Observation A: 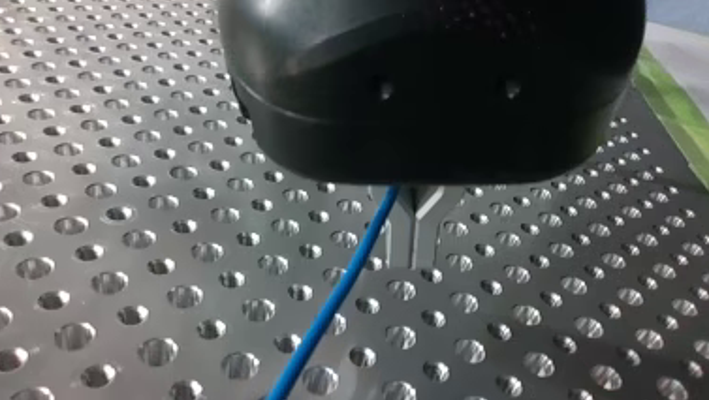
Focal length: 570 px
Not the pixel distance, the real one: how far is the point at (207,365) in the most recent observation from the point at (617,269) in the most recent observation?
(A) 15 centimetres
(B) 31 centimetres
A

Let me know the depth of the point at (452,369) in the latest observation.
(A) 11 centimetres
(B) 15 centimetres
B

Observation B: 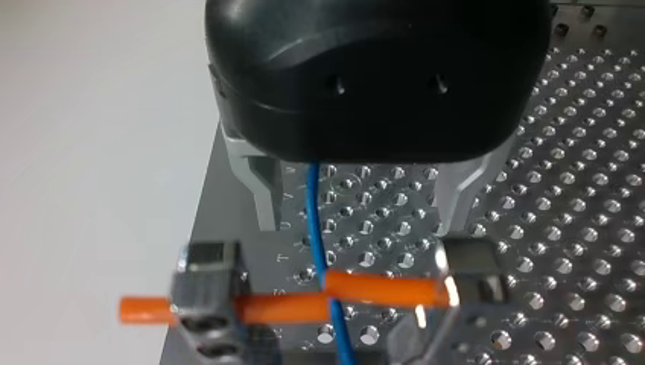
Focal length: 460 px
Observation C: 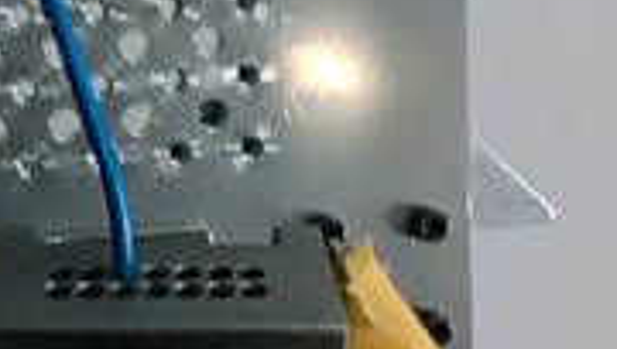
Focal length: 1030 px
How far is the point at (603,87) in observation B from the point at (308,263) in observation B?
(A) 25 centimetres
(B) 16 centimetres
A

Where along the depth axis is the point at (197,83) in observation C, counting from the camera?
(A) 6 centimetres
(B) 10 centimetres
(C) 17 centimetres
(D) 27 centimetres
D

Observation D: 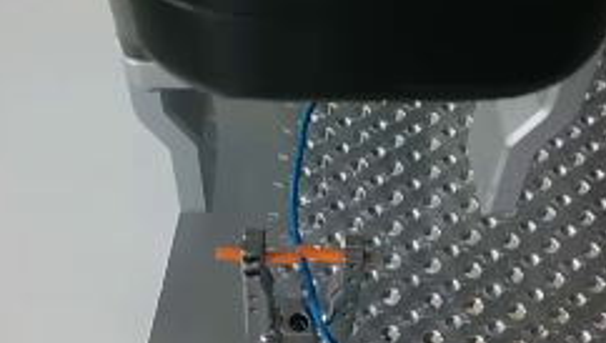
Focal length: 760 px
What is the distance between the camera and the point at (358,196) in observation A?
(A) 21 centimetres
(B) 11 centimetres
A

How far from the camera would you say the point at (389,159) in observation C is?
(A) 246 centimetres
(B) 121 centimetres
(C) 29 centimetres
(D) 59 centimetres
C

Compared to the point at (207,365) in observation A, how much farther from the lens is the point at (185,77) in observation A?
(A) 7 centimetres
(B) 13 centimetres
B

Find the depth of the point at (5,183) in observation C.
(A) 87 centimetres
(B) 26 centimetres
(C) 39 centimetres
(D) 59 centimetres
B

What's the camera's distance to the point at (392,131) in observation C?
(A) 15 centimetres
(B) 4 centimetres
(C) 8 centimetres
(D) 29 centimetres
D

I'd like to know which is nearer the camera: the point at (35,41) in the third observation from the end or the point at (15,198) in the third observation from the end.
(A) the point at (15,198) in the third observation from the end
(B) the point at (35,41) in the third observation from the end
A

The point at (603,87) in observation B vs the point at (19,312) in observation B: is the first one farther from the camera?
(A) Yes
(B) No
A

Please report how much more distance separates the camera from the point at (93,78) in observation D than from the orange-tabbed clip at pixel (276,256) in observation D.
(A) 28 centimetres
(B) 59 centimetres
A

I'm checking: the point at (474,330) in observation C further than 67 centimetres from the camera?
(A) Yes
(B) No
B

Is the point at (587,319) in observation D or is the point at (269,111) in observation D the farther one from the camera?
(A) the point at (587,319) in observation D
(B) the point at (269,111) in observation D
B

